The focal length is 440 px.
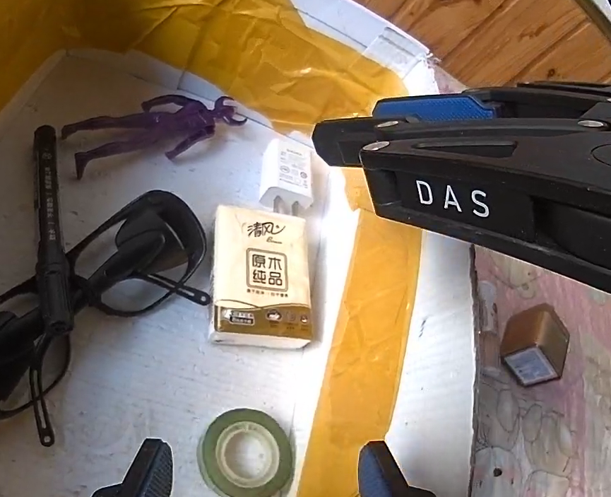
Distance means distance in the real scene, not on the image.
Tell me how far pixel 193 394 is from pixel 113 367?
0.140ft

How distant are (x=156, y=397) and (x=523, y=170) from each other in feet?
0.615

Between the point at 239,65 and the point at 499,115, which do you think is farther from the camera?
the point at 239,65

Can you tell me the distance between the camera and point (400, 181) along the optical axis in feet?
0.306

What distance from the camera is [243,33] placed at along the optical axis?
250mm

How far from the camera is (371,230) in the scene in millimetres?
240

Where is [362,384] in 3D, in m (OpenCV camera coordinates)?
(0.026, 0.060, 0.187)

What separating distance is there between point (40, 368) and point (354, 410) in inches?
5.56

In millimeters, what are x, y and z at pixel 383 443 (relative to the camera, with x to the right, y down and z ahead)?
(22, 52, 108)

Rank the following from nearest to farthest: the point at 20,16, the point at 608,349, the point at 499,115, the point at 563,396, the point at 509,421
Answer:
1. the point at 499,115
2. the point at 20,16
3. the point at 509,421
4. the point at 563,396
5. the point at 608,349

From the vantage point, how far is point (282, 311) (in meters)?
0.220

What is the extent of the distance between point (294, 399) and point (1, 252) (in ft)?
0.584

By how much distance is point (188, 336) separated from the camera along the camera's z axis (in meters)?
0.217

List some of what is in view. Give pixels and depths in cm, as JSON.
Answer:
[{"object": "white charger", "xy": [285, 175], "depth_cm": 27.1}, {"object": "black marker", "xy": [49, 208], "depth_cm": 18.3}, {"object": "green tape roll", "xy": [246, 462], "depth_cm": 19.9}, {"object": "tissue pack", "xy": [263, 275], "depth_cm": 22.5}, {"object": "small brown box", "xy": [537, 346], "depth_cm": 30.7}]

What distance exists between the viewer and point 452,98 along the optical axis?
158mm

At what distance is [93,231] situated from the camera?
21.7 centimetres

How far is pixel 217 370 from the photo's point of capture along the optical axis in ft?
0.709

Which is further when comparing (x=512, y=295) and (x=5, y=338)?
(x=512, y=295)
